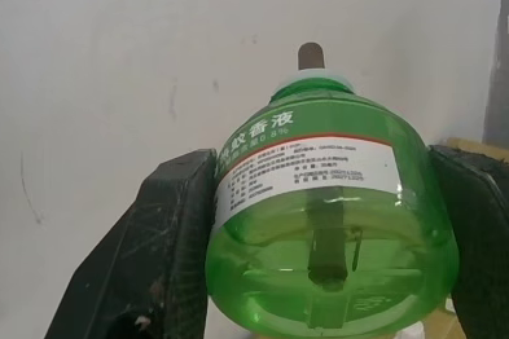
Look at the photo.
To pick up the green bottle seen at x=334, y=249, how wide is it across in cm? A rough figure will do.
Answer:
5 cm
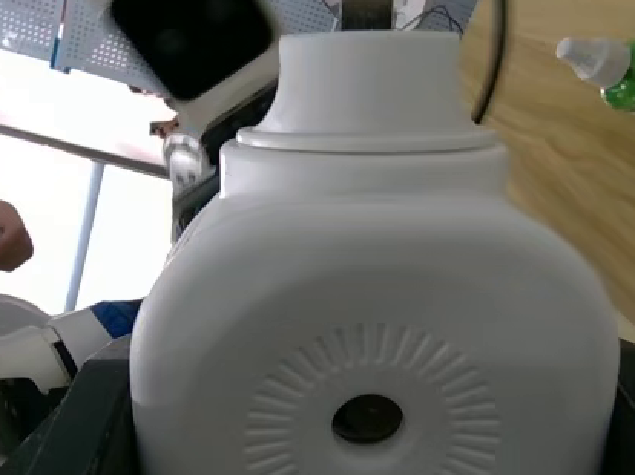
To pick up the white cap seen at x=600, y=60, how wide is it across in cm? A rough figure will do.
Answer:
3 cm
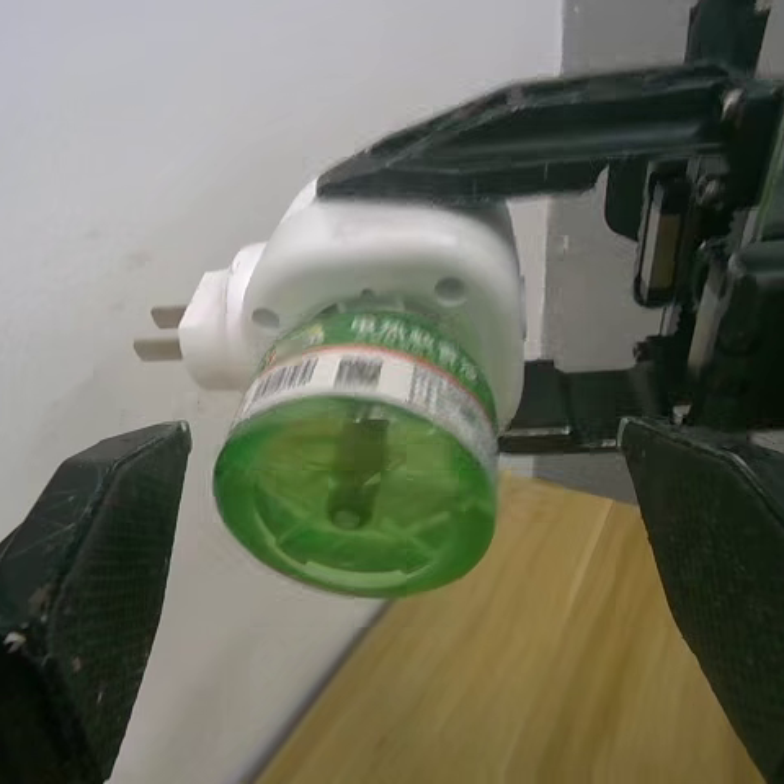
To pick up the green liquid bottle seen at x=356, y=472, how wide is it across in cm? A rough figure will do.
Answer:
4 cm
